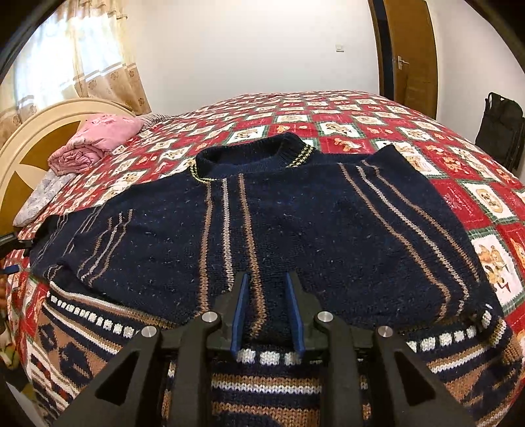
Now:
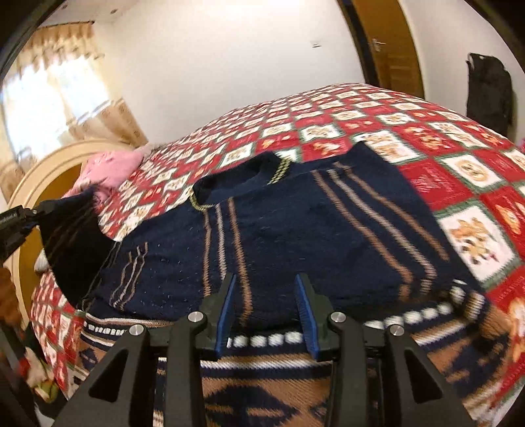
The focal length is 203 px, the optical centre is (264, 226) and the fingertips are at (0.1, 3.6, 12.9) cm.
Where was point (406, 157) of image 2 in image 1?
[429, 172]
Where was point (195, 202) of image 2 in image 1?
[195, 174]
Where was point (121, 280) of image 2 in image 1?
[94, 249]
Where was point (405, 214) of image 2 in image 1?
[440, 228]
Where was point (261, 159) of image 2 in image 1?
[280, 140]
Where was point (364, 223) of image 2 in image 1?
[396, 230]
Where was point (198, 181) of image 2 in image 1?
[201, 152]
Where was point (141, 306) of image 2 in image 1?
[113, 287]
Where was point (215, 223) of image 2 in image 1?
[220, 199]
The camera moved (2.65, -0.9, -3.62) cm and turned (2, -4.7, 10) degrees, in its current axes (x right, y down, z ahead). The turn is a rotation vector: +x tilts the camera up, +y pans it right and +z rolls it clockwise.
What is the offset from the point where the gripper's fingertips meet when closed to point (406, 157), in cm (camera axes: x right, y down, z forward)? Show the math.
In image 1: (429, 172)
Lens distortion: too large to triangulate
Estimated depth ≈ 22.3 cm
Right of the camera ≈ 20.2 cm
Down from the camera ≈ -9.8 cm
Offset = (right, down, depth) - fingertips = (20.2, -9.8, 22.3) - (0.1, 3.6, 12.9) = (20.1, -13.4, 9.4) cm
Would the fingertips close on that exact spot? no
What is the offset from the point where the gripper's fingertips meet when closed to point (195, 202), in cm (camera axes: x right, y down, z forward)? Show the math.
In image 1: (195, 174)
Lens distortion: small
Without the rotation = (195, 174) rotated by (-2, 4.7, -10) degrees = (206, 194)
Shift in x = 206 - 195 = 11 px
Pixels from centre = 206 - 264 = -58 px
Depth = (focal length × move right - pixels from centre × move ahead) / shift = (203 × 2.65 - (-58) × (-3.62)) / 11 = (537.95 - 209.96) / 11 = 327.99 / 11 = 29.8 cm
Right of the camera ≈ -10.7 cm
Down from the camera ≈ -3.6 cm
Offset = (right, down, depth) - fingertips = (-10.7, -3.6, 29.8) - (0.1, 3.6, 12.9) = (-10.8, -7.2, 16.9) cm
Would the fingertips close on that exact spot? no
